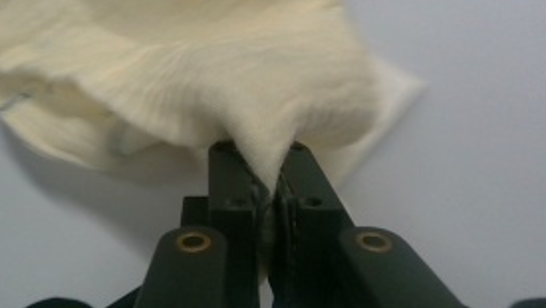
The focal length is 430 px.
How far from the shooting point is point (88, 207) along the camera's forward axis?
154mm

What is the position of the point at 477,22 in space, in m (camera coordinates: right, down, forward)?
(0.099, -0.065, 0.225)

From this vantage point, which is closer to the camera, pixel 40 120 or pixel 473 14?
pixel 40 120

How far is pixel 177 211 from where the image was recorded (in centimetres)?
15.5

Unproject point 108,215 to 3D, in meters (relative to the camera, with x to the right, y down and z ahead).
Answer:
(-0.061, 0.023, 0.153)

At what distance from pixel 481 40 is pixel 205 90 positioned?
0.512 feet

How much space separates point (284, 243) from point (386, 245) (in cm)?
1.8

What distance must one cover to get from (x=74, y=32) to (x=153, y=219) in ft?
0.269

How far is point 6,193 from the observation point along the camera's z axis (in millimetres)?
155

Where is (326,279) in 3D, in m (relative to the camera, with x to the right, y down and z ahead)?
(0.009, 0.022, 0.080)

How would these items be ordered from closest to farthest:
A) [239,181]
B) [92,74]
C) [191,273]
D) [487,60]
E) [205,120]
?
1. [191,273]
2. [239,181]
3. [205,120]
4. [92,74]
5. [487,60]

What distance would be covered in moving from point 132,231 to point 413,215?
0.331 ft

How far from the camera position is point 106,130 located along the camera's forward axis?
0.159 metres

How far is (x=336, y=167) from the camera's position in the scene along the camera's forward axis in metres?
0.169

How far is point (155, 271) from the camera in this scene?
0.063 meters

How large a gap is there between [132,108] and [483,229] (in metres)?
0.128

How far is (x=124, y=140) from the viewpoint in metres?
0.159

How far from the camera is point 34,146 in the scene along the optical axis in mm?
159

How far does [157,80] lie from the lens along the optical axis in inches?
5.57

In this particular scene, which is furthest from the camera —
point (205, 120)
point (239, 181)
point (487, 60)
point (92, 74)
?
point (487, 60)

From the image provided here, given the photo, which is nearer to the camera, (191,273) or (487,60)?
(191,273)

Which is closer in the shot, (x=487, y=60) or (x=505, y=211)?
(x=505, y=211)
